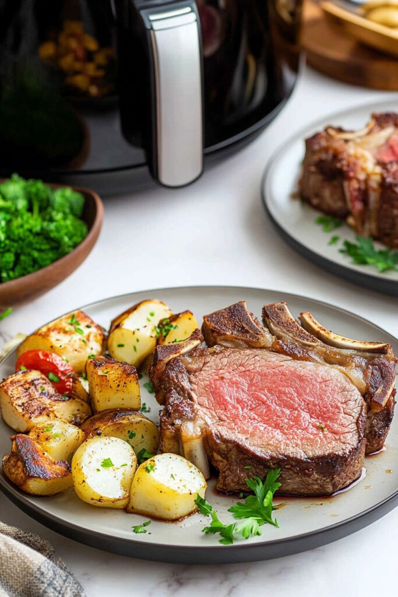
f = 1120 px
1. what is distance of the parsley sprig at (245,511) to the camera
about 65.2 centimetres
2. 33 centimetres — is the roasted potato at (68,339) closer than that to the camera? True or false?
false
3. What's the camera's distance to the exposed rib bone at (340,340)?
about 71.1 centimetres
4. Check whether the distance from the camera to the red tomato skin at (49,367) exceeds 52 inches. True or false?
false
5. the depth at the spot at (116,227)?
about 97.1 centimetres
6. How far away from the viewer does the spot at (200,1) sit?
about 84.6 centimetres
